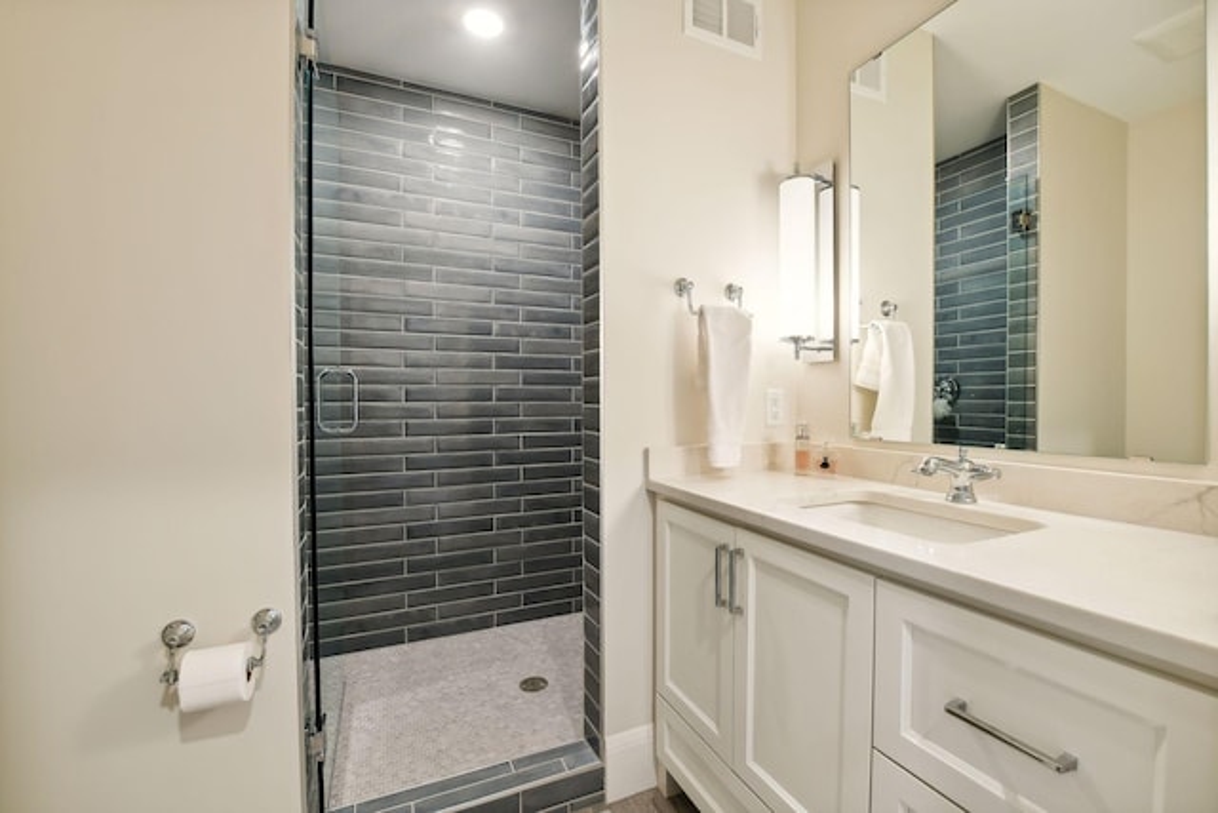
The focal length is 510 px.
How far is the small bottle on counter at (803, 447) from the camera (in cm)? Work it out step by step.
Opposite edges: (802, 422), (802, 472)
Real size ≈ 17.2 cm
Size in the image = 472 - 422 = 50 px
Distance from the camera = focal length · real size / size in the image = 510 · 17.2 / 50 = 175.4 cm
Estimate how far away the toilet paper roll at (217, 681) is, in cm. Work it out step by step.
Opposite edges: (177, 675), (258, 675)
Real size ≈ 16.1 cm
Size in the image = 258 - 177 = 81 px
Distance from the camera = focal length · real size / size in the image = 510 · 16.1 / 81 = 101.4 cm
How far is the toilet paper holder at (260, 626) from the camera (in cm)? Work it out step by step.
Opposite edges: (160, 635), (282, 622)
Real size ≈ 25.8 cm
Size in the image = √((282 - 160)² + (635 - 622)²) = 123 px
Distance from the camera = focal length · real size / size in the image = 510 · 25.8 / 123 = 107.0 cm
